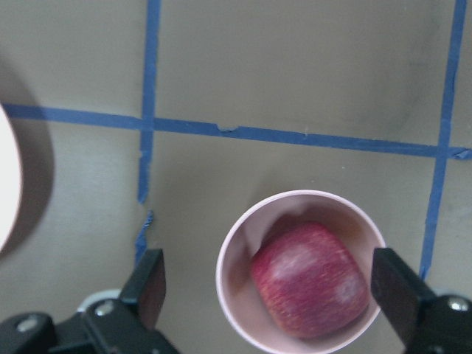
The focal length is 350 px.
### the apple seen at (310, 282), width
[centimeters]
6.5 cm.

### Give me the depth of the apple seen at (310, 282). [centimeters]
22.2 cm.

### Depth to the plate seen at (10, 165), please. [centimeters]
23.9 cm.

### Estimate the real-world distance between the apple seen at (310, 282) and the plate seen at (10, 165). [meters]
0.219 m.

